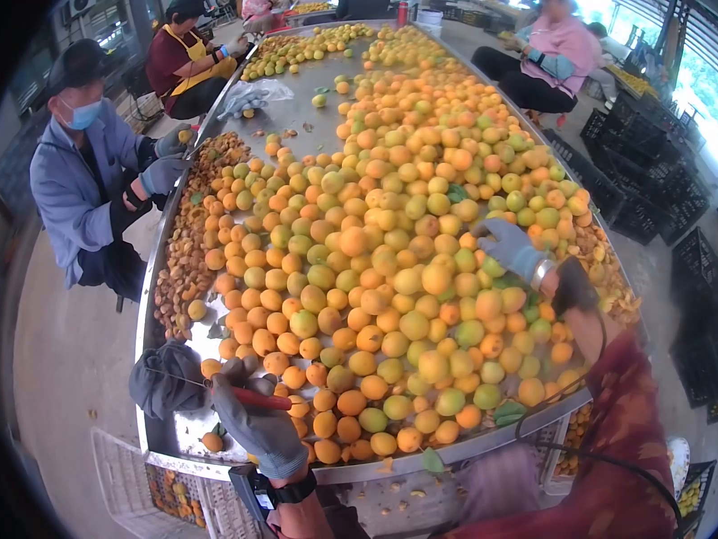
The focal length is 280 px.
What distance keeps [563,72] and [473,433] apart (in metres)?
1.421

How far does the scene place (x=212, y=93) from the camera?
96.6 centimetres

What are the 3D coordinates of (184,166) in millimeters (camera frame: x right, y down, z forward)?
(-453, -251, 565)

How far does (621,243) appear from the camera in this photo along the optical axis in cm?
95.1

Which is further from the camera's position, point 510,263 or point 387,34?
point 387,34

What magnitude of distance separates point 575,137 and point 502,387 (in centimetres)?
196.4

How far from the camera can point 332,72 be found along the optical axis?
902mm

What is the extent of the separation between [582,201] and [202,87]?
150.9 centimetres

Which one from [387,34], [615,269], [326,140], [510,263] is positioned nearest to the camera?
[510,263]

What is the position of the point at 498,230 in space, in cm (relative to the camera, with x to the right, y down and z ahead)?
(22.0, -6.1, 39.5)

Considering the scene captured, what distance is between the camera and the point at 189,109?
107.9 cm

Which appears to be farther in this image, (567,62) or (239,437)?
(567,62)

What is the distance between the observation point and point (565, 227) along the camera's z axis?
44.6cm

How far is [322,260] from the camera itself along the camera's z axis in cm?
47.6

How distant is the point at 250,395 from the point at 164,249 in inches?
17.29

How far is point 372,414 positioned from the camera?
0.353 metres

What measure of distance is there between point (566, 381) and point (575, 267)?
0.771ft

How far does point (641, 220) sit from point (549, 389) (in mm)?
1372

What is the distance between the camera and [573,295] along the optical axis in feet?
0.903

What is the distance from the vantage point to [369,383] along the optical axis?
0.374 meters

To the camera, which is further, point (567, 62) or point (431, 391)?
point (567, 62)

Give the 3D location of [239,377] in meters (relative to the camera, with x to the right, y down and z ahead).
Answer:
(-0.135, 0.119, 0.270)

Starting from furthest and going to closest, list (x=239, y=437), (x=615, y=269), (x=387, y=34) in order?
(x=387, y=34) → (x=615, y=269) → (x=239, y=437)
